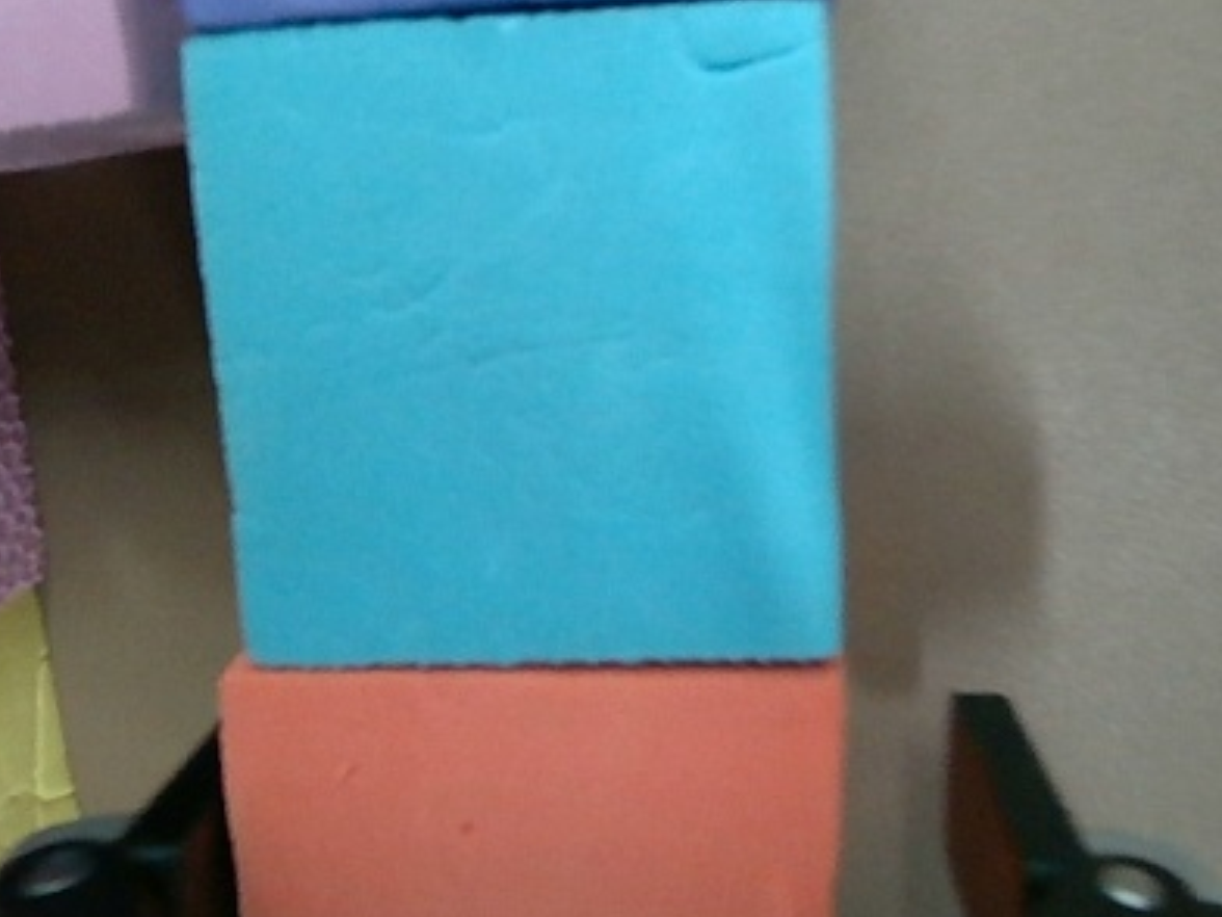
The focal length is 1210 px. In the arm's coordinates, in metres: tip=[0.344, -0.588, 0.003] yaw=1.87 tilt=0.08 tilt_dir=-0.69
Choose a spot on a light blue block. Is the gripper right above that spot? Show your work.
Light blue block: pixel (515, 251)
Spot straight below the gripper: (632, 766)
Offset right in the picture ≈ -0.002 m
Offset up in the picture ≈ 0.075 m
Picture right, in the arm's axes = (cos(yaw), sin(yaw)) = (cos(1.87), sin(1.87)) = (-0.295, 0.956)
Picture up, in the arm's axes = (-sin(yaw), cos(yaw)) = (-0.956, -0.295)
Move = offset right × picture right + offset up × picture up = -0.002 × (-0.295, 0.956) + 0.075 × (-0.956, -0.295) = (-0.071, -0.024) m
Goal = tip + move = (0.344, -0.588) + (-0.071, -0.024) = (0.273, -0.612) m
Length of the move = √((-0.071)² + (-0.024)²) = 0.075 m
Lined up (within 0.02 m)? 0.075 ≥ 0.02, so no
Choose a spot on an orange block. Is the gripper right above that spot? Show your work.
Orange block: pixel (487, 856)
Spot straight below the gripper: (632, 766)
Offset right in the picture ≈ -0.008 m
Offset up in the picture ≈ 0.016 m (as if seen from straight overhead; perspective puts the point's pixel below the landing spot)
Picture right, in the arm's axes = (cos(yaw), sin(yaw)) = (cos(1.87), sin(1.87)) = (-0.295, 0.956)
Picture up, in the arm's axes = (-sin(yaw), cos(yaw)) = (-0.956, -0.295)
Move = offset right × picture right + offset up × picture up = -0.008 × (-0.295, 0.956) + 0.016 × (-0.956, -0.295) = (-0.013, -0.012) m
Goal = tip + move = (0.344, -0.588) + (-0.013, -0.012) = (0.331, -0.600) m
Length of the move = √((-0.013)² + (-0.012)²) = 0.018 m
Lined up (within 0.02 m)? 0.018 < 0.02, so yes
